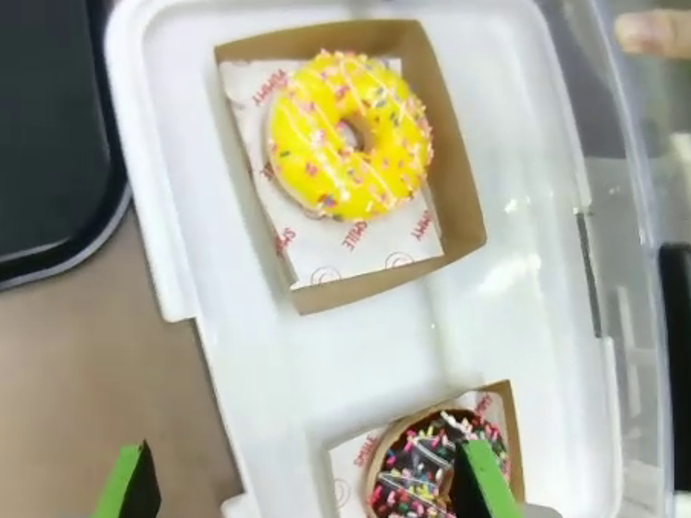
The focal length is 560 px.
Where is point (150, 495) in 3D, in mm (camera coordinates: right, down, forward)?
(-48, 59, 124)

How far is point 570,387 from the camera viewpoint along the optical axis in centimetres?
31.7

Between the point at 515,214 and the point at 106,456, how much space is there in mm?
263

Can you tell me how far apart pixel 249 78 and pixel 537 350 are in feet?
0.724

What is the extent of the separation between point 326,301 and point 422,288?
2.19 inches

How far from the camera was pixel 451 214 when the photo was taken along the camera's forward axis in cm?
29.5

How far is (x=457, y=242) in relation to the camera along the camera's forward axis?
29.3 centimetres

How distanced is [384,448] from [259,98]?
18.8 centimetres

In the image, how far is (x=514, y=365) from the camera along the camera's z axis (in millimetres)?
308

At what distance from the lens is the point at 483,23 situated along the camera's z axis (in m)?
0.317

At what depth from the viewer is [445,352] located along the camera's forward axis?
0.298 meters

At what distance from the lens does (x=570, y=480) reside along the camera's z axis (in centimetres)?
31.3

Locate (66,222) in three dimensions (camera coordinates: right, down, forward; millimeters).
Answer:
(-142, -20, 260)

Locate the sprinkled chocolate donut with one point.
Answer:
(431, 483)

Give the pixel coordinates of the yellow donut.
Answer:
(349, 135)

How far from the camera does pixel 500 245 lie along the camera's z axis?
0.311 metres
